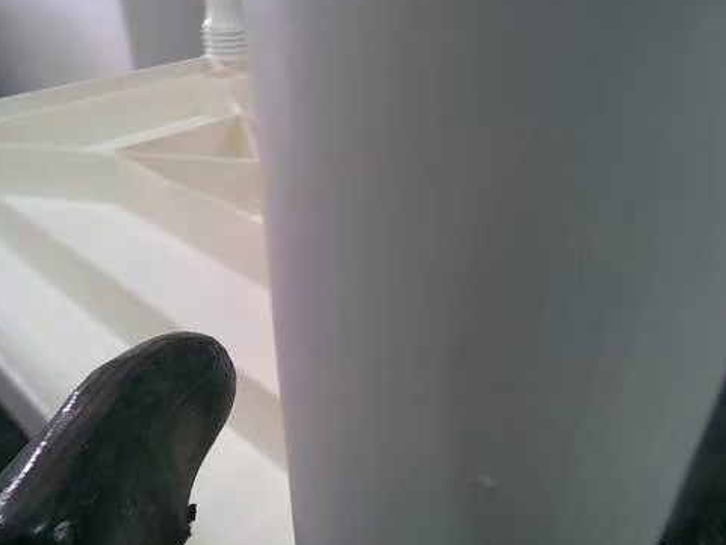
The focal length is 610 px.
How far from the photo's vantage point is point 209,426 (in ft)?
0.274

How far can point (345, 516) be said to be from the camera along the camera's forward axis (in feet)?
0.198

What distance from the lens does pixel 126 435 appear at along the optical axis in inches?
2.59

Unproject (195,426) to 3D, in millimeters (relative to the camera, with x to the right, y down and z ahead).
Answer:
(-22, 20, 79)

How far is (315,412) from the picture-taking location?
5.9cm

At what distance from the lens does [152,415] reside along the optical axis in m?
0.071

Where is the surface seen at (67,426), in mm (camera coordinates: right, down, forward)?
(-30, 16, 61)

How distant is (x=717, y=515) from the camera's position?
0.208 feet

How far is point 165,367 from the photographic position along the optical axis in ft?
0.254

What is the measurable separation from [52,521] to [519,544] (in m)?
0.043

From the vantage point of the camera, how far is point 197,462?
0.268 feet

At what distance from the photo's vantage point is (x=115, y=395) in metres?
0.068

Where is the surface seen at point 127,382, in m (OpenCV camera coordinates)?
(-0.027, 0.013, 0.070)
